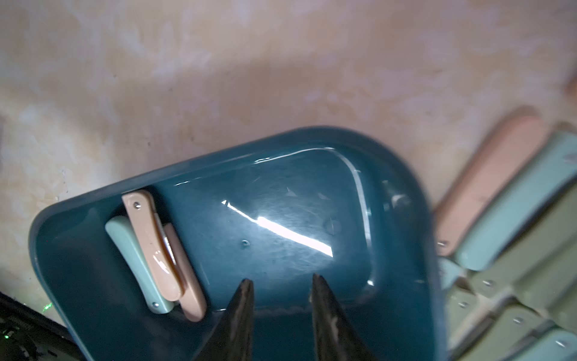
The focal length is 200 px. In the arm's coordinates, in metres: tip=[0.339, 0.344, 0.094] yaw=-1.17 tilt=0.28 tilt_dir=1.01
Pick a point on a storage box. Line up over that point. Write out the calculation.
Storage box: pixel (274, 203)
Going straight down, the gripper lands at: (300, 221)
Error right in the picture ≈ -0.021 m
Error up in the picture ≈ 0.014 m
Picture right, in the arm's axes = (cos(yaw), sin(yaw)) = (cos(-1.17), sin(-1.17)) = (0.390, -0.921)
Picture up, in the arm's axes = (-sin(yaw), cos(yaw)) = (0.921, 0.390)
Move = error right × picture right + error up × picture up = -0.021 × (0.390, -0.921) + 0.014 × (0.921, 0.390) = (0.005, 0.025) m
Target = tip + move = (0.339, 0.344) + (0.005, 0.025) = (0.344, 0.369) m
Length of the move = √(0.005² + 0.025²) = 0.025 m
Lined up already (within 0.02 m)? 0.025 ≥ 0.02, so no
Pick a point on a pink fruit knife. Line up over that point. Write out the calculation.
Pink fruit knife: pixel (150, 243)
Going straight down, the gripper lands at: (300, 221)
Error right in the picture ≈ -0.123 m
Error up in the picture ≈ -0.018 m
Picture right, in the arm's axes = (cos(yaw), sin(yaw)) = (cos(-1.17), sin(-1.17)) = (0.390, -0.921)
Picture up, in the arm's axes = (-sin(yaw), cos(yaw)) = (0.921, 0.390)
Move = error right × picture right + error up × picture up = -0.123 × (0.390, -0.921) + (-0.018) × (0.921, 0.390) = (-0.065, 0.106) m
Target = tip + move = (0.339, 0.344) + (-0.065, 0.106) = (0.274, 0.450) m
Length of the move = √((-0.065)² + 0.106²) = 0.124 m
Lined up already (within 0.02 m)? 0.124 ≥ 0.02, so no
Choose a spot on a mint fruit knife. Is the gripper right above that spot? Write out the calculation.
Mint fruit knife: pixel (134, 259)
Going straight down, the gripper lands at: (300, 221)
Error right in the picture ≈ -0.141 m
Error up in the picture ≈ -0.034 m
Picture right, in the arm's axes = (cos(yaw), sin(yaw)) = (cos(-1.17), sin(-1.17)) = (0.390, -0.921)
Picture up, in the arm's axes = (-sin(yaw), cos(yaw)) = (0.921, 0.390)
Move = error right × picture right + error up × picture up = -0.141 × (0.390, -0.921) + (-0.034) × (0.921, 0.390) = (-0.086, 0.117) m
Target = tip + move = (0.339, 0.344) + (-0.086, 0.117) = (0.253, 0.461) m
Length of the move = √((-0.086)² + 0.117²) = 0.145 m
Lined up (within 0.02 m)? 0.145 ≥ 0.02, so no
